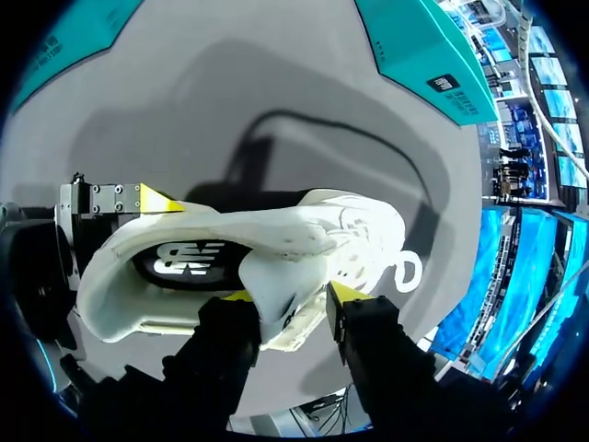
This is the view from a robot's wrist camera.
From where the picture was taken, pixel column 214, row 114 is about 0.162 m away.
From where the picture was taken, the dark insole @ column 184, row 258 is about 0.129 m away.
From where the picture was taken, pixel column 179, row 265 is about 0.128 m away.
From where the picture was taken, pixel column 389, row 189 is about 0.256 m away.
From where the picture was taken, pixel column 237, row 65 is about 0.163 m away.
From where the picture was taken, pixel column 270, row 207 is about 0.193 m away.
